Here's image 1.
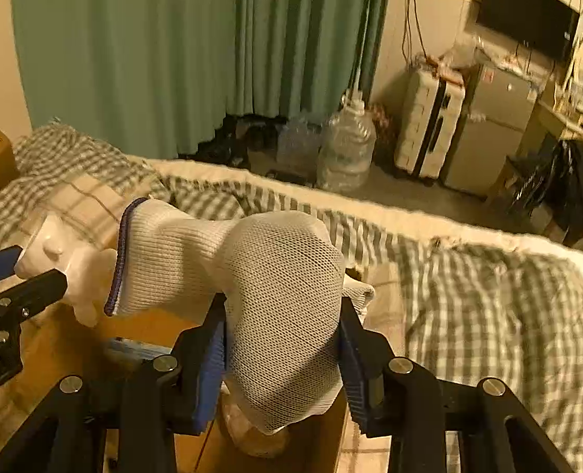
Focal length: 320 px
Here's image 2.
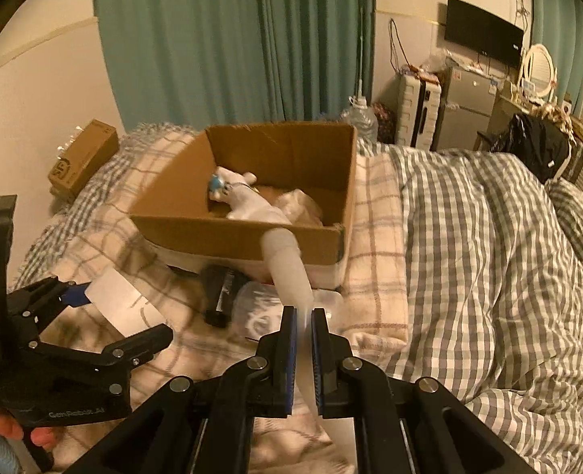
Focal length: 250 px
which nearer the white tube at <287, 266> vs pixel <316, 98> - The white tube at <287, 266>
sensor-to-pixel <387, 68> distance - 1610 mm
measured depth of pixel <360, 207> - 334 mm
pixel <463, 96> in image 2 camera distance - 1244 mm
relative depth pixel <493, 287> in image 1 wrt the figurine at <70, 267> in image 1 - 162 mm
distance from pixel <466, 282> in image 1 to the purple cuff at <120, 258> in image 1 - 378 mm
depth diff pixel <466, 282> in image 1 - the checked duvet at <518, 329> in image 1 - 64 mm
